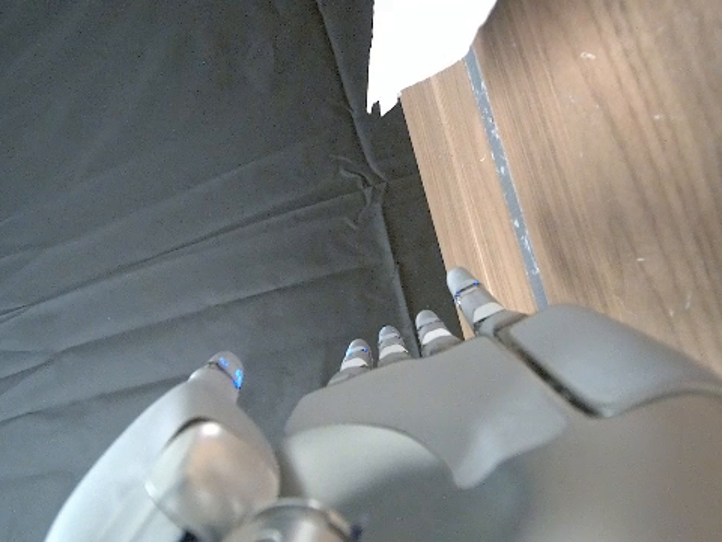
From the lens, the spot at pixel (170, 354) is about 0.50m away.
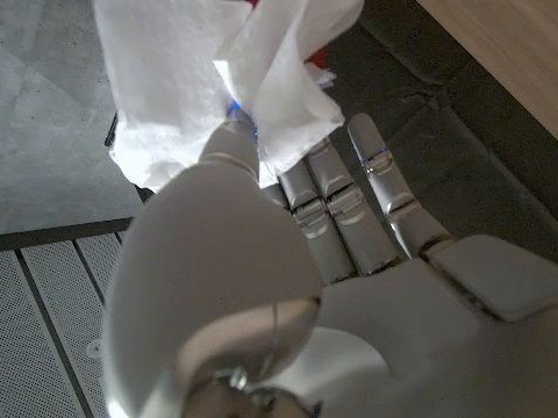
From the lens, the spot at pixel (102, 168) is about 1.23m away.
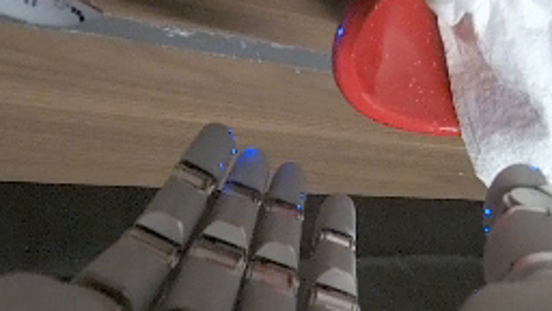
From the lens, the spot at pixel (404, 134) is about 0.38m away.
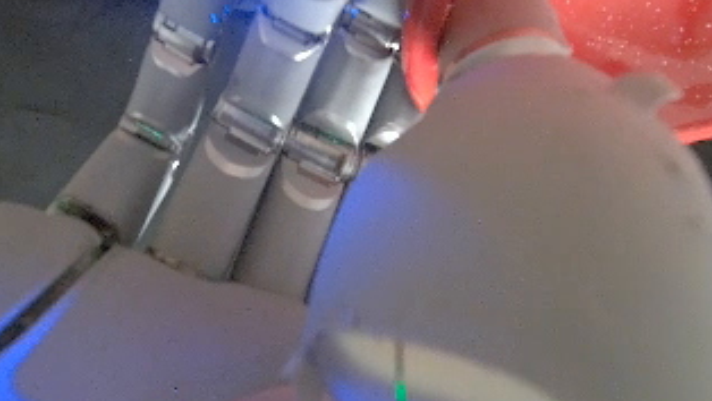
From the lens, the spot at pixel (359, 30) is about 0.11m away.
